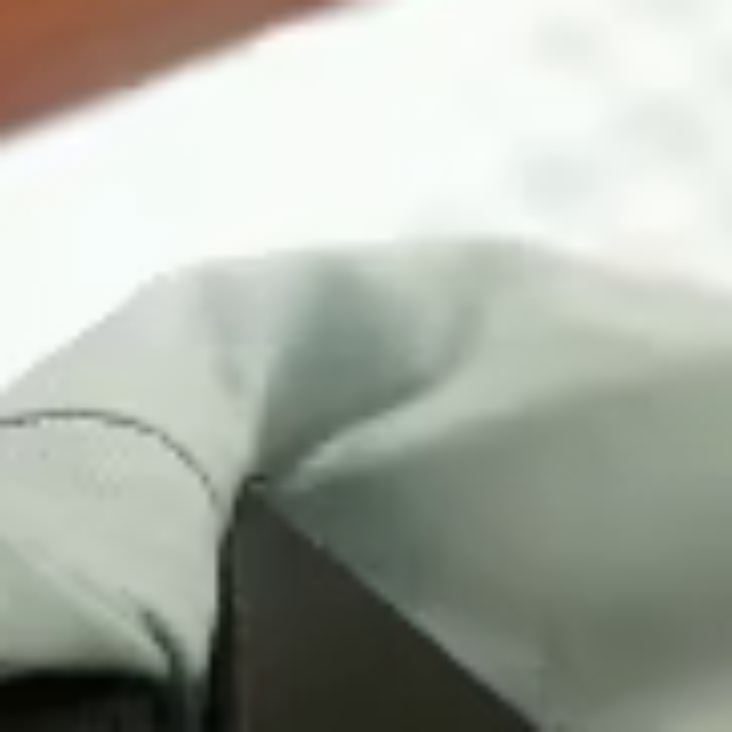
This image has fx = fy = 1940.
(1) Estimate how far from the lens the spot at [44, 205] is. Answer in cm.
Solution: 88.2 cm
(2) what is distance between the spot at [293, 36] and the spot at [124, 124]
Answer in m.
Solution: 0.112 m
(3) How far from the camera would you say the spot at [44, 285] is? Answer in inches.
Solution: 33.6 in
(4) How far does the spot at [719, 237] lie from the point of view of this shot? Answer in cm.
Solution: 94.1 cm
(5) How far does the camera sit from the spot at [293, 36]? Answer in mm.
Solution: 982 mm
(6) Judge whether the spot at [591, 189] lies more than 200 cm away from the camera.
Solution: No
